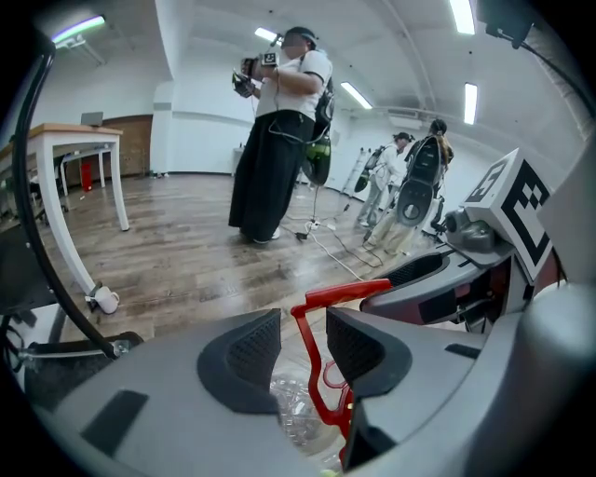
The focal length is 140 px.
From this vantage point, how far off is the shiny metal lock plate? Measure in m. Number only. no shiny metal lock plate in this image
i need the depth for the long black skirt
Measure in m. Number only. 0.75
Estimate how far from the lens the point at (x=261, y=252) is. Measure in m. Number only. 0.98
